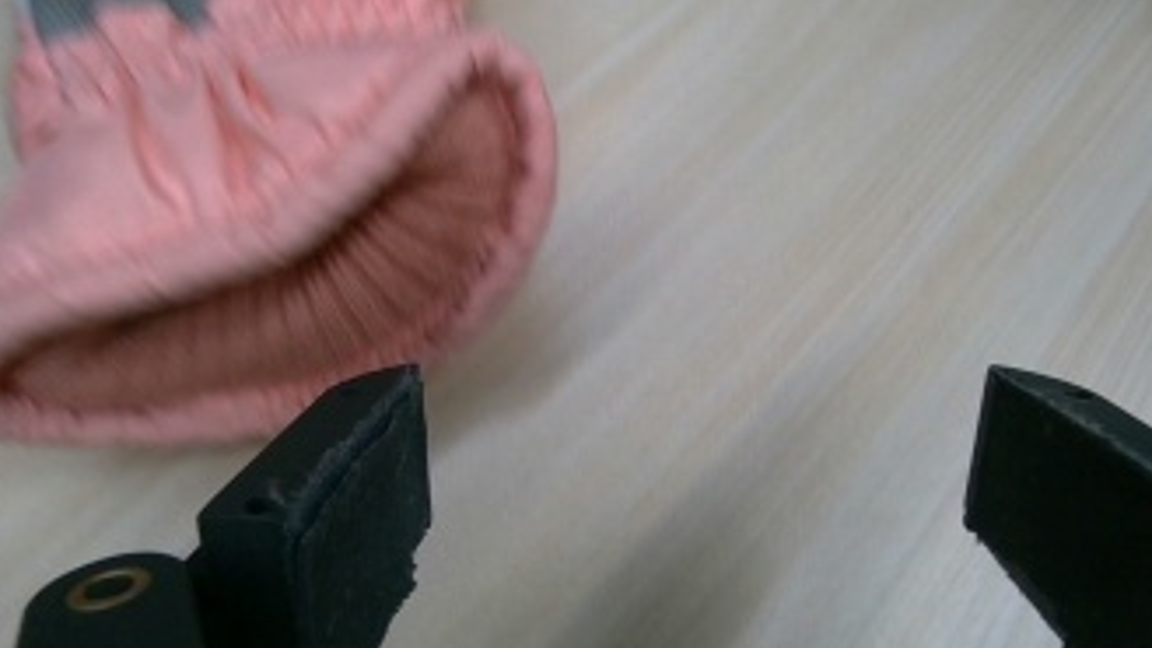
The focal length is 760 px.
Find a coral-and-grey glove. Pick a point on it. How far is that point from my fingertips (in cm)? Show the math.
Where the fingertips would meet: pixel (698, 415), depth ≈ 11.4 cm
Coral-and-grey glove: pixel (274, 211), depth ≈ 10.3 cm
Forward = object depth - fingertip depth = 10.3 - 11.4 = -1.1 cm
Right of the fingertips ≈ -5.8 cm
Down from the fingertips ≈ -2.8 cm
Total distance = sqrt(forward^2 + right^2 + down^2) = sqrt((-1.1)^2 + (-5.8)^2 + (-2.8)^2) = 6.5 cm
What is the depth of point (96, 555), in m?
0.132
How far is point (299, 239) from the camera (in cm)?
10.3
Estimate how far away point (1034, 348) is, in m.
0.166
